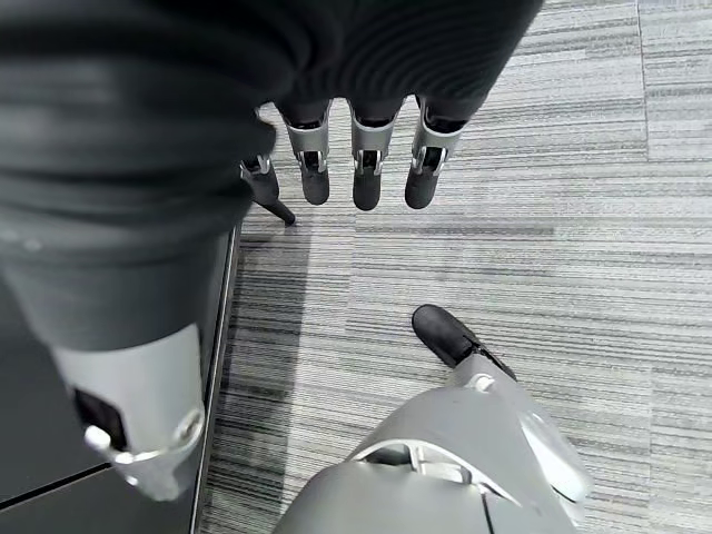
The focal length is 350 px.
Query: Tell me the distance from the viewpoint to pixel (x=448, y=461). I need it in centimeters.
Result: Approximately 14.1cm
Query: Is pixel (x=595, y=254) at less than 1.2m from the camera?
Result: Yes
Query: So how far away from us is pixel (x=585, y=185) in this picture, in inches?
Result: Approximately 20.9in
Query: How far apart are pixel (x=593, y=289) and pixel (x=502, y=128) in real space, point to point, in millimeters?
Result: Approximately 292mm
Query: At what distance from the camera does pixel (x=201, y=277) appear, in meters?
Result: Approximately 0.062m
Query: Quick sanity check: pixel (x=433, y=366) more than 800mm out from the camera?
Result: No
